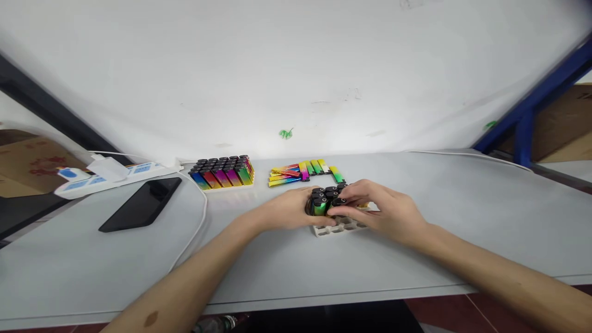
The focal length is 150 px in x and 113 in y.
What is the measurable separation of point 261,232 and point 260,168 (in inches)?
10.89

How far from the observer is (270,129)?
1.382 feet

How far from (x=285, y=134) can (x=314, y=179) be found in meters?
0.193

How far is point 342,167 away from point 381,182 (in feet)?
0.497

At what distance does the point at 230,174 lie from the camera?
318 mm

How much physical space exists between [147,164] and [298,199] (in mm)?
491

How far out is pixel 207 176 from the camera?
314mm

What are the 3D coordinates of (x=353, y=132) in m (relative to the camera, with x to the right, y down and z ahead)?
(0.163, -0.137, 0.438)

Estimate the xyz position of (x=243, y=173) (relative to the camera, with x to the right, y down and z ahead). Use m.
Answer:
(-0.121, 0.018, 0.321)

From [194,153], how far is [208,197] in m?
0.223

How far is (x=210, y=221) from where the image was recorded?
0.895 ft

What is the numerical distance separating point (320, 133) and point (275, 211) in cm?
32.1

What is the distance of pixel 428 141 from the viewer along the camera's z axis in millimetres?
463

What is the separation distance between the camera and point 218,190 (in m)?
0.348

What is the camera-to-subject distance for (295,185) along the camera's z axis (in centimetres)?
35.5

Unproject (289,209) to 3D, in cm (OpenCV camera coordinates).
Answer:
(-1.3, 8.3, 21.5)

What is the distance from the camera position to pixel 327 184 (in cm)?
35.5

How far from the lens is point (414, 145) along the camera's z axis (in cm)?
47.2
